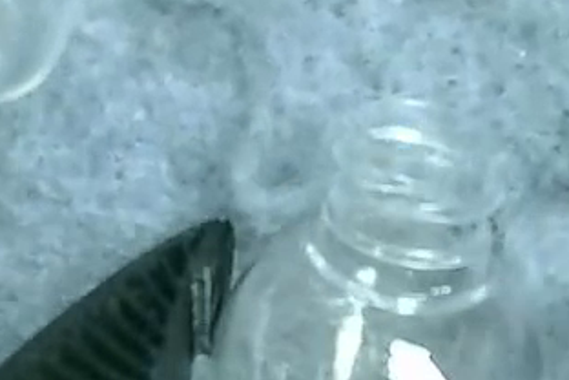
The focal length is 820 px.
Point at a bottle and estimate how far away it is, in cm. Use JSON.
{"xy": [383, 300], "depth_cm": 11.4}
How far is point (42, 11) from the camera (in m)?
0.109
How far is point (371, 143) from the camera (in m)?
0.113
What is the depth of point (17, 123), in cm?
11.4
